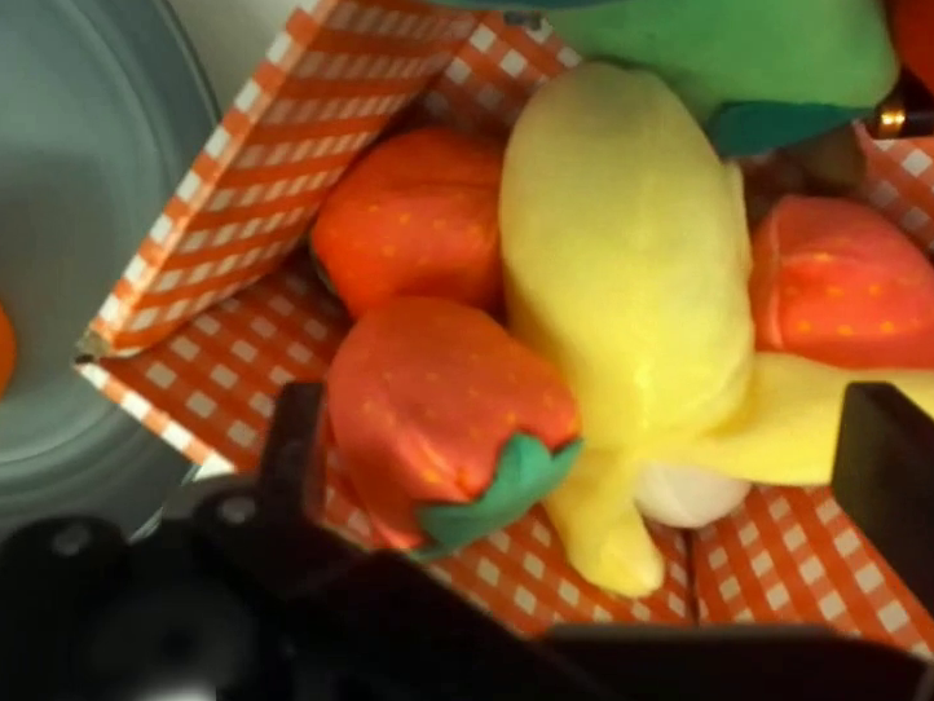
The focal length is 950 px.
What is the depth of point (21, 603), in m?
0.10
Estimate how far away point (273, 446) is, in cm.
13.3
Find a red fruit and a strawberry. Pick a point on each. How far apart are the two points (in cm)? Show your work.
Red fruit: pixel (404, 239), depth ≈ 21.5 cm
Strawberry: pixel (449, 404), depth ≈ 18.4 cm
Gap across the image ≈ 3.5 cm
Depth gap = 21.5 - 18.4 = 3.1 cm
Total distance = sqrt(gap across the image^2 + depth gap^2) = sqrt(3.5^2 + 3.1^2) = 4.7 cm
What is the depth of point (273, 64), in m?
0.17
